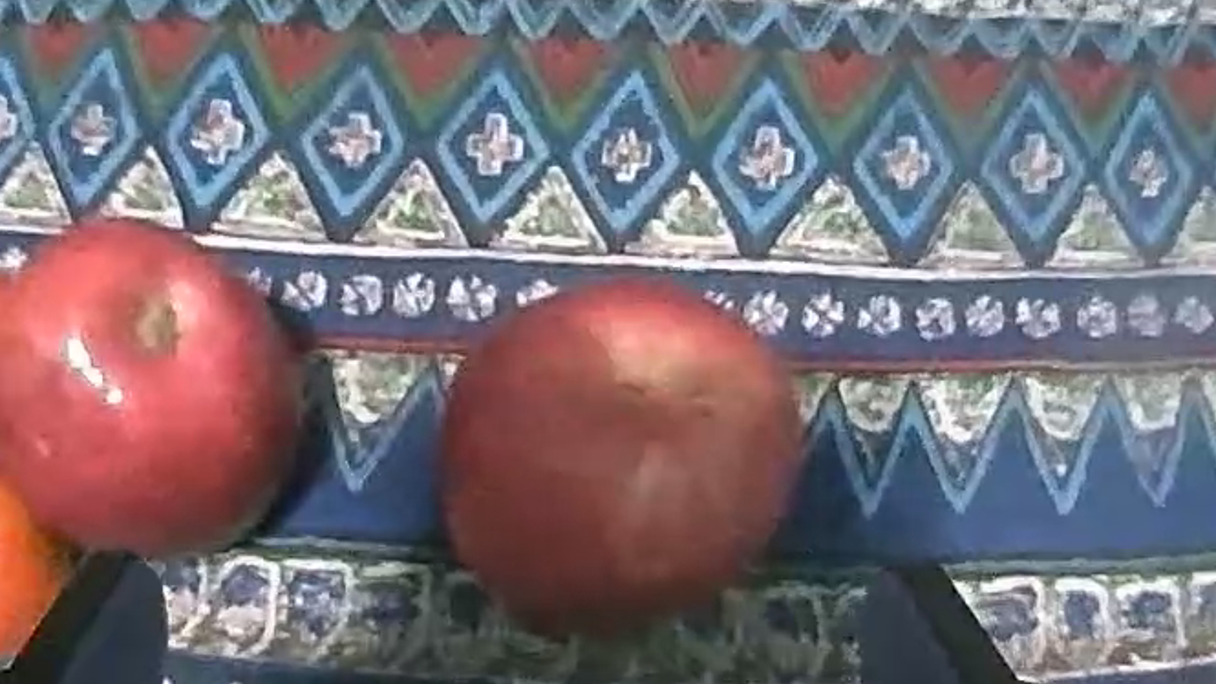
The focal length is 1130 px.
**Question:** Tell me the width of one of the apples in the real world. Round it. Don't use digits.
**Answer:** Seven centimetres.

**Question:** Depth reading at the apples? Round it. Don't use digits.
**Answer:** Twenty centimetres.

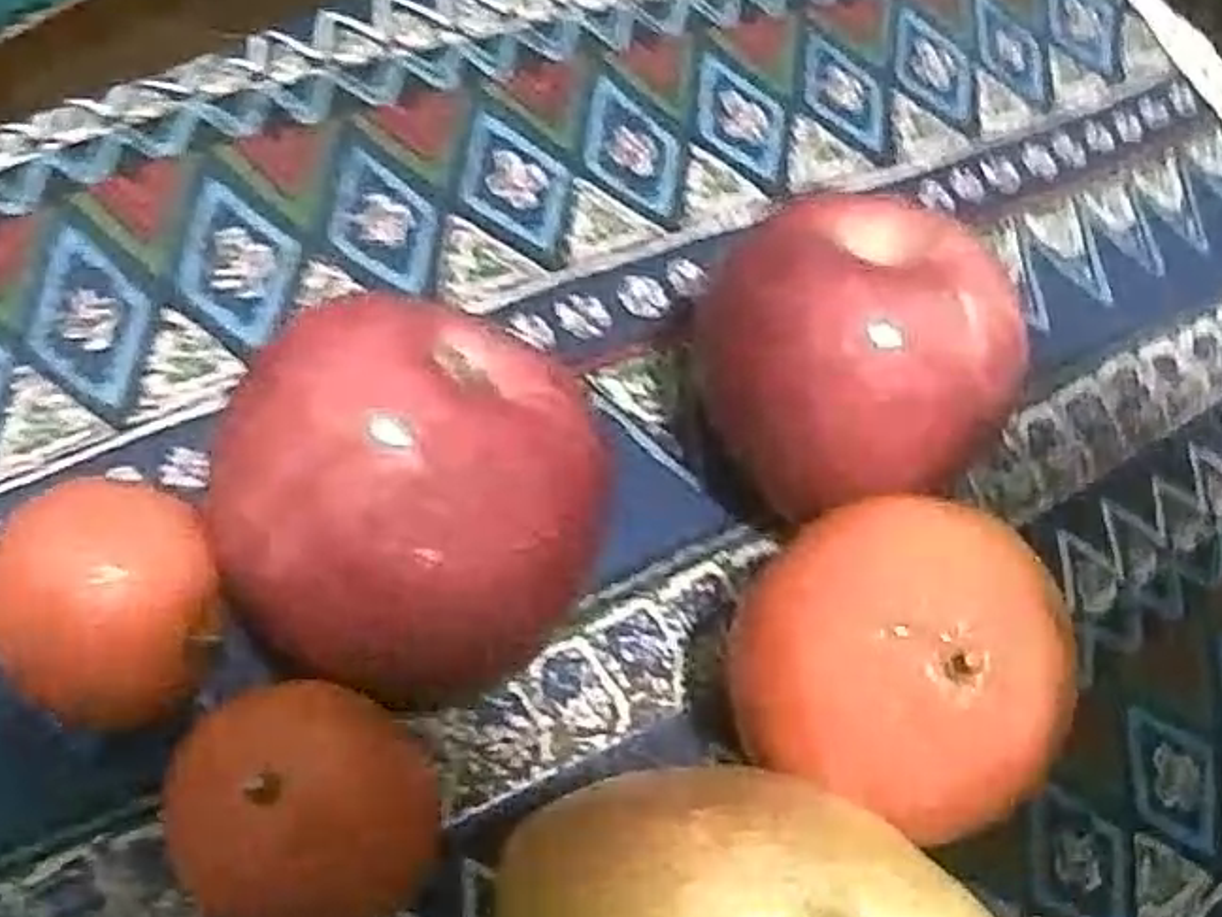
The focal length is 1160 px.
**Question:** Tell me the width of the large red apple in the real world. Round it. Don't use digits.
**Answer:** Seven centimetres.

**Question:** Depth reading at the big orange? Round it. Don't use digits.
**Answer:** Nineteen centimetres.

